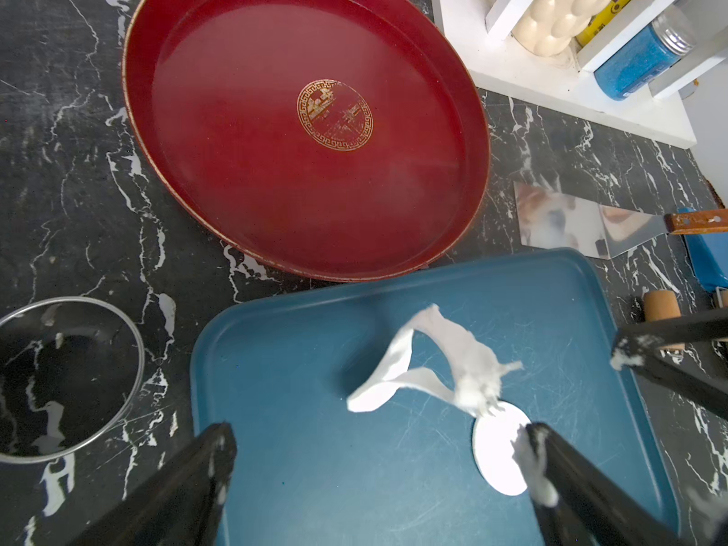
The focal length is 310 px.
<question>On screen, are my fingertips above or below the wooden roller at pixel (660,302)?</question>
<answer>Below</answer>
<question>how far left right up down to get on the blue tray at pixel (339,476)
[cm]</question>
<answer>left by 2.7, then down by 12.2</answer>
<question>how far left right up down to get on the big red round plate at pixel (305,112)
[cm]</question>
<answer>left by 6.5, then up by 7.9</answer>
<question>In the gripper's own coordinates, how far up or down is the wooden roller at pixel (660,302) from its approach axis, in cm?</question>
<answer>down by 10.0</answer>
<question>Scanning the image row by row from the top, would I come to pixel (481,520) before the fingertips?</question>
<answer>Nope</answer>
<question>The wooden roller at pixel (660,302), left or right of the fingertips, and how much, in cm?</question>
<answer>right by 31.3</answer>
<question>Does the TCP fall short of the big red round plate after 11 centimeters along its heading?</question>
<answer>Yep</answer>
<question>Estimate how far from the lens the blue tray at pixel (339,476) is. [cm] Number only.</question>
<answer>20.5</answer>
